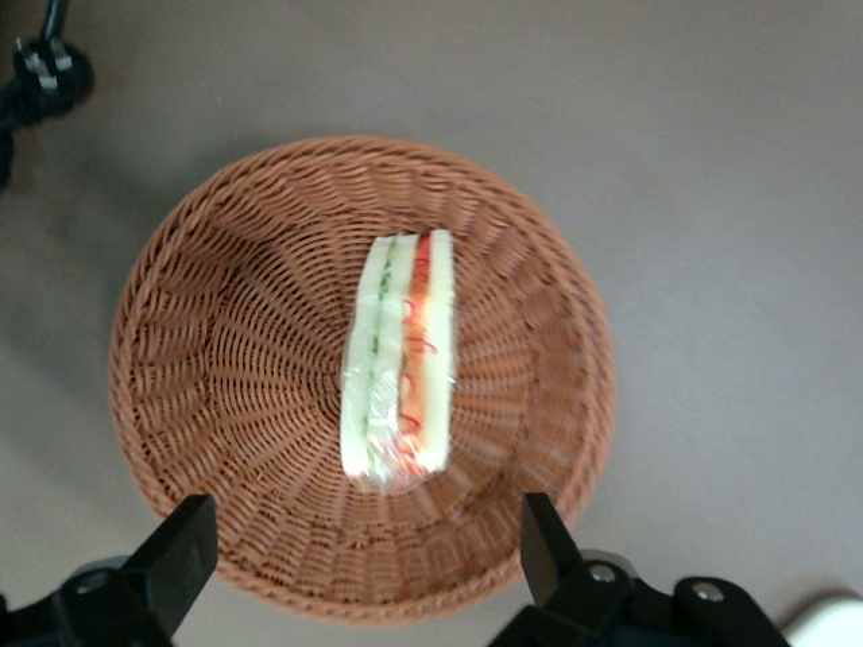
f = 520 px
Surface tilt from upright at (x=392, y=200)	29°
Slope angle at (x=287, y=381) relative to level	5°
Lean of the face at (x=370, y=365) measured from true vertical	43°
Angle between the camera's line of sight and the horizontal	81°
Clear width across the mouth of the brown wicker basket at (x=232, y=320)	0.270m
